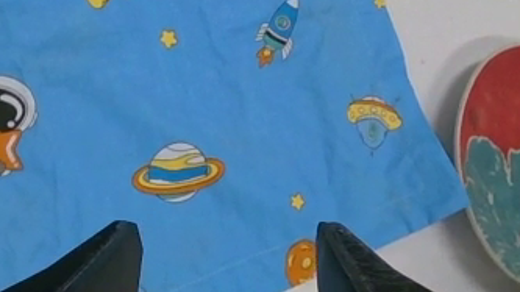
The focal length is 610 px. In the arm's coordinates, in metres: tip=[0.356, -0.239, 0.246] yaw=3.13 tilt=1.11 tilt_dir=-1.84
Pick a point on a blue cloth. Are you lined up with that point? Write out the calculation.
Blue cloth: at (220, 102)
Going straight down, the gripper lands at: (55, 251)
Offset right in the picture ~ 0.103 m
Offset up in the picture ~ 0.099 m
Picture right, in the arm's axes = (cos(yaw), sin(yaw)) = (cos(3.13), sin(3.13)) = (-1.000, 0.012)
Picture up, in the arm's axes = (-sin(yaw), cos(yaw)) = (-0.012, -1.000)
Move = offset right * picture right + offset up * picture up = 0.103 * (-1.000, 0.012) + 0.099 * (-0.012, -1.000) = (-0.104, -0.098) m
Goal = tip + move = (0.356, -0.239) + (-0.104, -0.098) = (0.252, -0.337) m
Length of the move = sqrt((-0.104)**2 + (-0.098)**2) = 0.143 m
Lined up (within 0.02 m)? 0.143 >= 0.02, so no
